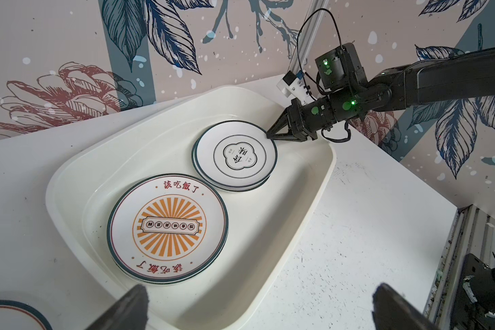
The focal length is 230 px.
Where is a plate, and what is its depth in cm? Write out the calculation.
Pixel: (167, 226)
Opposite edges: (107, 226), (226, 231)
Apparent size = √((226 - 107)² + (231 - 226)²) = 119 px
True size ≈ 17.6 cm
Distance = focal length · true size / apparent size = 230 · 17.6 / 119 = 34.0 cm
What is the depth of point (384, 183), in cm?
63.5
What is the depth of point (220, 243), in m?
0.37
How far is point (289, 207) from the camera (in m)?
0.49
